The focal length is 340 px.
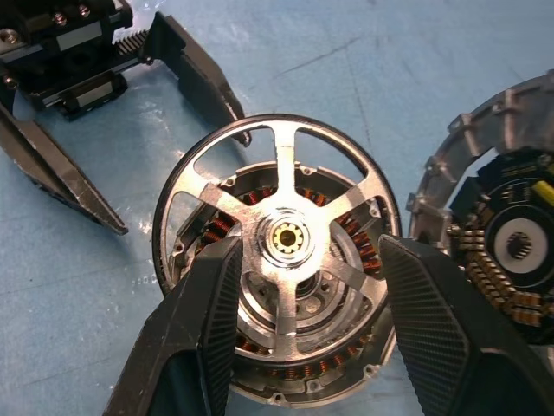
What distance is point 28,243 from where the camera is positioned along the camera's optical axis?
0.155m

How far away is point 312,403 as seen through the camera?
0.377ft

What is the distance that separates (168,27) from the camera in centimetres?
17.2

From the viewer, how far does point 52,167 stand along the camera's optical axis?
0.441 ft

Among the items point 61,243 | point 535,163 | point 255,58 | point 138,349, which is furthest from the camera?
point 255,58

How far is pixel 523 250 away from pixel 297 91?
159mm

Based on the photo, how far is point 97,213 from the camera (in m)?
0.133

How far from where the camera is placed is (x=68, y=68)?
6.23 inches

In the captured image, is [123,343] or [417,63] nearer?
[123,343]

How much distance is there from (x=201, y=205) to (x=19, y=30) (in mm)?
99

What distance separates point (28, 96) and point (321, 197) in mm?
138

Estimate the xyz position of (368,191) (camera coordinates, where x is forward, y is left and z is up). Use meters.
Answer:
(0.122, -0.033, 0.006)

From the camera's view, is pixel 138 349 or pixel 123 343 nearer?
pixel 138 349

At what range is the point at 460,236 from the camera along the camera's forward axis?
11.6cm

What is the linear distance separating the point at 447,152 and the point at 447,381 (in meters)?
0.084

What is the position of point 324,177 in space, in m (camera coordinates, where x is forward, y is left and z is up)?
(0.127, -0.018, 0.012)

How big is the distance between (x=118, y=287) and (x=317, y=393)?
0.098 m

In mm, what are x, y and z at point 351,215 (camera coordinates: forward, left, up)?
(126, -28, -2)

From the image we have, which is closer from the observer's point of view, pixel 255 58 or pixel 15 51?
pixel 15 51

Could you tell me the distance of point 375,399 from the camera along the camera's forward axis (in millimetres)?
148

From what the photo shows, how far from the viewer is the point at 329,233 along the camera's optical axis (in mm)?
119

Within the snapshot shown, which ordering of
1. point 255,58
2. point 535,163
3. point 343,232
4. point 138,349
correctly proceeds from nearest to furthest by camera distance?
1. point 138,349
2. point 535,163
3. point 343,232
4. point 255,58

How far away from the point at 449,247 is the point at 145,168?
14.5cm
